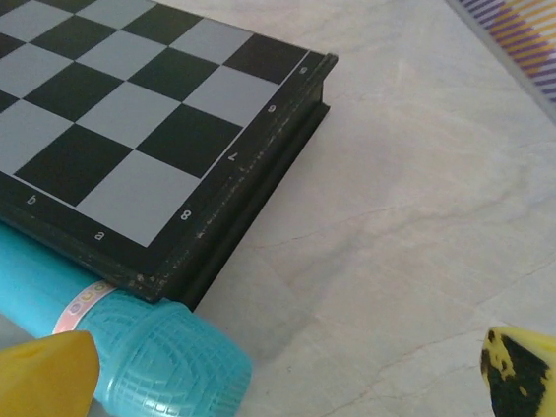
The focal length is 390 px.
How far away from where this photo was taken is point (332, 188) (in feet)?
0.760

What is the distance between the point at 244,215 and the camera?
0.209 m

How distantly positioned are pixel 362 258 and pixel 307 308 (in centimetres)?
4.1

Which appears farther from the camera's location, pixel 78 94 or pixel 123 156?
pixel 78 94

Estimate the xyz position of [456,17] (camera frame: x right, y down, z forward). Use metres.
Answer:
(0.164, -0.176, 0.349)

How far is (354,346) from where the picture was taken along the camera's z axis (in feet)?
0.586

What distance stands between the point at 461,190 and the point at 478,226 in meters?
0.026

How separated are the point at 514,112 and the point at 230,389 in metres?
0.270

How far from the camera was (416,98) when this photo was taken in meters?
0.281

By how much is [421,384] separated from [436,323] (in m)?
0.030

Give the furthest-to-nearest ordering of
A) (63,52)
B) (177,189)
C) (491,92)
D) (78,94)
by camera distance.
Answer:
(491,92) → (63,52) → (78,94) → (177,189)

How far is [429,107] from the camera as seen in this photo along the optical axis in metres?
0.276

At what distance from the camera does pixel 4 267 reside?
0.163 metres

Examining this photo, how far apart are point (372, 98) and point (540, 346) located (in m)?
0.231

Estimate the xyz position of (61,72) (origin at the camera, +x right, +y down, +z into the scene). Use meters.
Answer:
(-0.127, -0.080, 0.226)

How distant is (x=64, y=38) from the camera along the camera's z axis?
24.6 centimetres

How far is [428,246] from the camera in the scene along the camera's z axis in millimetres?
210

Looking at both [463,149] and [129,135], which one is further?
[463,149]

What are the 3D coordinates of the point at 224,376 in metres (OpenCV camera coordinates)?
(-0.018, 0.057, 0.133)

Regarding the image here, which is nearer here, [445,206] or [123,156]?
[123,156]

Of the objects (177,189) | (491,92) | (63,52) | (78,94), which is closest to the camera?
(177,189)

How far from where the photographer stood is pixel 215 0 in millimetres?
358
